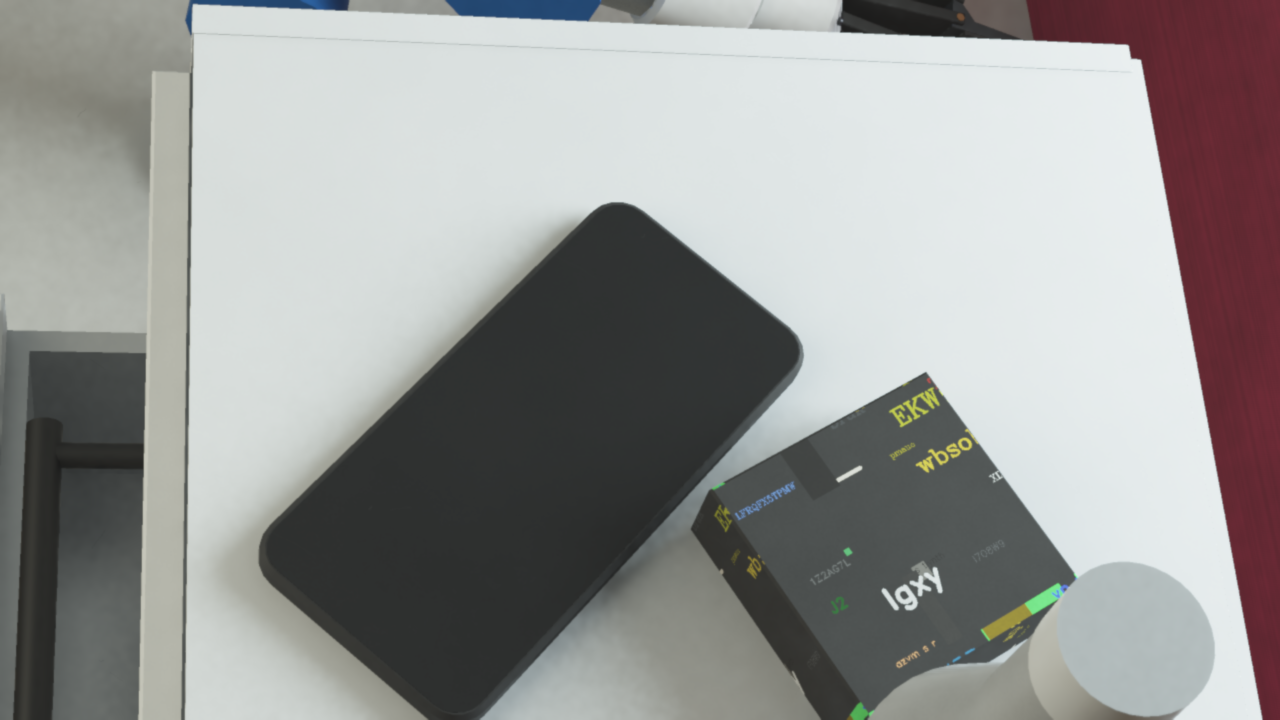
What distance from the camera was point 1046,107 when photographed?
81.0 centimetres

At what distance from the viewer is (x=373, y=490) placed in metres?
0.702

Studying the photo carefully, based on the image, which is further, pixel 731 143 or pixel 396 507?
pixel 731 143

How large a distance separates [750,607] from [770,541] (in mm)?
25

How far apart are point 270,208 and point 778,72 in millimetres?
164

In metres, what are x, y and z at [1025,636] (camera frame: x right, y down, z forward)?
(0.107, 0.076, 0.717)

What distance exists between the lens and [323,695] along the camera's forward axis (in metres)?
0.681

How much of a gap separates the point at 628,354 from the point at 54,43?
95.2 centimetres

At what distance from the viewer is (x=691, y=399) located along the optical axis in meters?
0.731

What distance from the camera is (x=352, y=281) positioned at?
29.10 inches

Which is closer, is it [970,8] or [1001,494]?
[1001,494]

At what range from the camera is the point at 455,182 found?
760 millimetres

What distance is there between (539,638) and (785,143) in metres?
0.184

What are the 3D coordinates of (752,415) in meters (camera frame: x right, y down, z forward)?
(0.032, 0.016, 0.733)

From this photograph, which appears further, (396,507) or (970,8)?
(970,8)

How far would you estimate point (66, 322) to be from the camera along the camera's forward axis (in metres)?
1.510

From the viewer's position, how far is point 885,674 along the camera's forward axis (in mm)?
681
